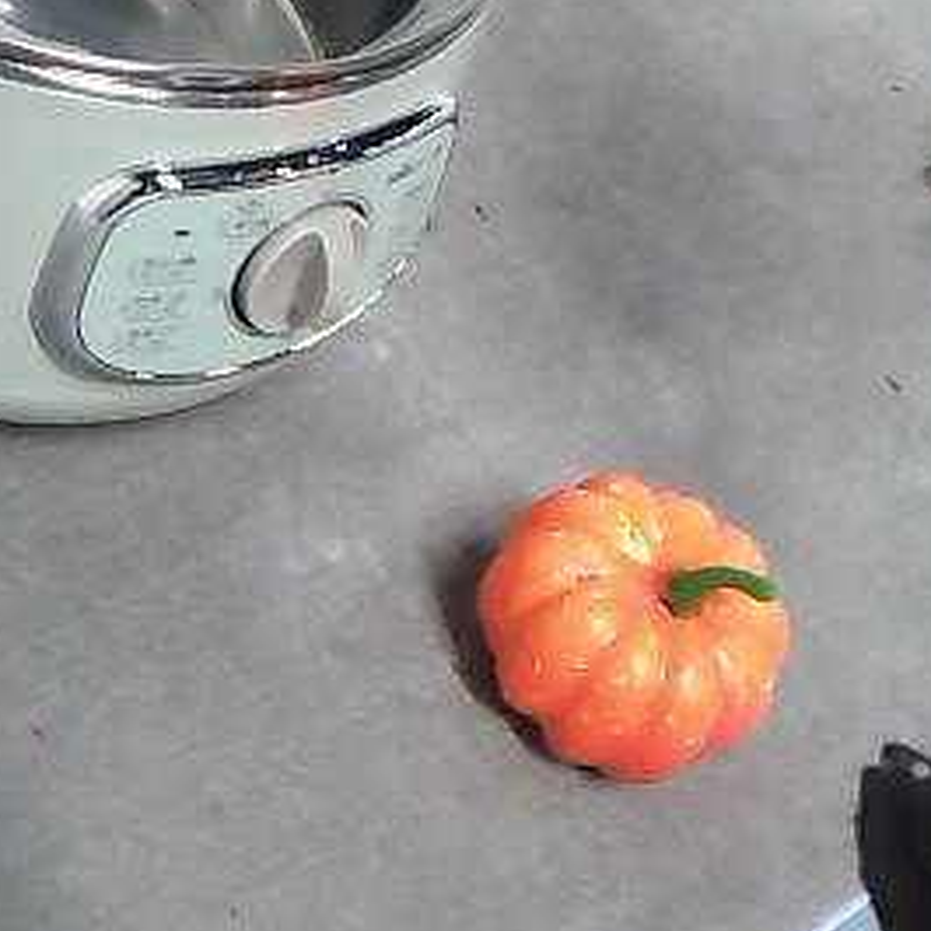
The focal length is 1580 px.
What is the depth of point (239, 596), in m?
0.441
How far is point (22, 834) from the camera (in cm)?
38.4
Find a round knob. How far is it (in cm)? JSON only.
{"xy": [302, 271], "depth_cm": 39.3}
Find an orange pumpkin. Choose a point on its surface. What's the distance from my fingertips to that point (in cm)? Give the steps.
Where the fingertips would meet: pixel (332, 805), depth ≈ 13.3 cm
Orange pumpkin: pixel (631, 614), depth ≈ 41.1 cm
Ahead = object depth - fingertip depth = 41.1 - 13.3 = 27.8 cm
Right of the fingertips ≈ 7.7 cm
Down from the fingertips ≈ 0.7 cm
Straight-line distance = √(ahead² + right² + down²) = √(27.8² + 7.7² + 0.7²) = 28.9 cm
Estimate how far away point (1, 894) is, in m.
0.374
